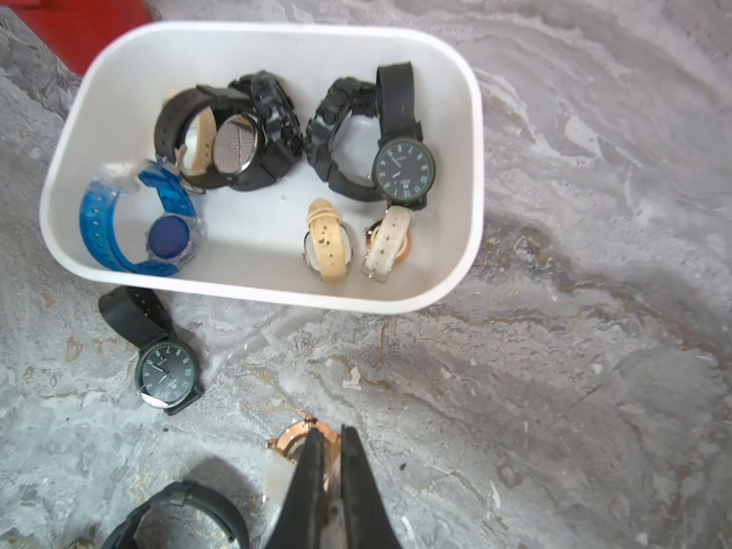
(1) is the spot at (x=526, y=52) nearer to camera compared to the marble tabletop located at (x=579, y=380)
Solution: no
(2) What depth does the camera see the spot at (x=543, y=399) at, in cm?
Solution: About 21.1 centimeters from the camera.
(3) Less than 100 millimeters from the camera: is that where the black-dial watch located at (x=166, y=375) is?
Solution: no
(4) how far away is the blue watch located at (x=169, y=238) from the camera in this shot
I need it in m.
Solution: 0.206 meters, roughly.
